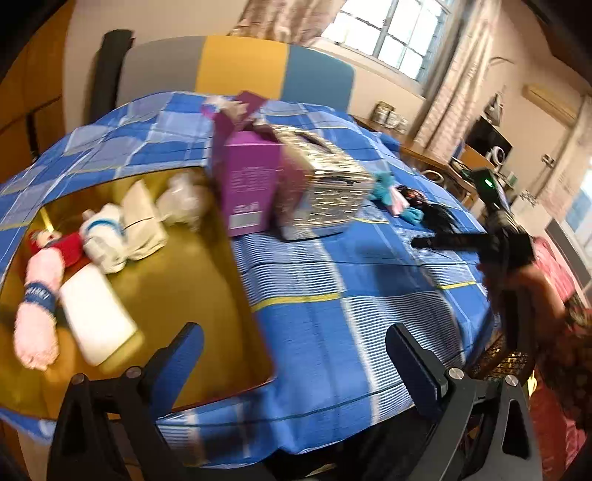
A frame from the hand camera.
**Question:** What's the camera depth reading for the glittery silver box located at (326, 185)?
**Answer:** about 23.9 cm

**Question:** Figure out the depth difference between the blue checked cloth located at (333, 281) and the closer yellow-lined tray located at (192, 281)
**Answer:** about 4.2 cm

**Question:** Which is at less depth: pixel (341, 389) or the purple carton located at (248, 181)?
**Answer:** pixel (341, 389)

